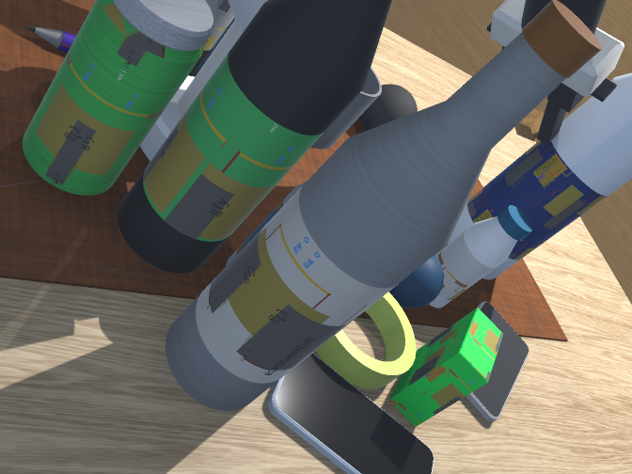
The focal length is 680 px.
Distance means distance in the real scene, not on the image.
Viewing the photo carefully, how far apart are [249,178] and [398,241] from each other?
0.126m

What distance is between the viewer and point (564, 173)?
68.4 centimetres

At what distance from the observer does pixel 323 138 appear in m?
0.711

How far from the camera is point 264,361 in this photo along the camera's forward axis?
402mm

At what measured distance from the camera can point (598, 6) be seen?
503 millimetres

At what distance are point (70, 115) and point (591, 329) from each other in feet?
2.326

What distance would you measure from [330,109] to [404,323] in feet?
0.811

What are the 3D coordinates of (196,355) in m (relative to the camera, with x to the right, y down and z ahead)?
(-0.074, 0.073, 0.417)

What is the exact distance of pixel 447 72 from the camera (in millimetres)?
1153

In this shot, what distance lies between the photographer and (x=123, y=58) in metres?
0.389

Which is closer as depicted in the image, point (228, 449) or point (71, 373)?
point (71, 373)

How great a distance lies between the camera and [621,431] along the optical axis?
0.766m

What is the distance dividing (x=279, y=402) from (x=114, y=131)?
0.211m

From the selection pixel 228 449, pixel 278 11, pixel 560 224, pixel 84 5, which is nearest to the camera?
pixel 278 11

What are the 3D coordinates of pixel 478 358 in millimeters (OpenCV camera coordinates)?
(122, 92, 518)

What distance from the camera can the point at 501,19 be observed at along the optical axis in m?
0.573

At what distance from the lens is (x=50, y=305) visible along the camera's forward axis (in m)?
0.407

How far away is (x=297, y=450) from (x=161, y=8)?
0.294 m

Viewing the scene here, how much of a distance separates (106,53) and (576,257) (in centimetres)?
80.4

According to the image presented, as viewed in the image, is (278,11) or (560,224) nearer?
(278,11)

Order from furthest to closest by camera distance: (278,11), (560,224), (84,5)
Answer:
(560,224), (84,5), (278,11)

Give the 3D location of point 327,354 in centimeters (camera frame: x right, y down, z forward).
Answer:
(0.9, 8.9, 52.3)

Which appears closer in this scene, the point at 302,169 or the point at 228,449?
the point at 228,449
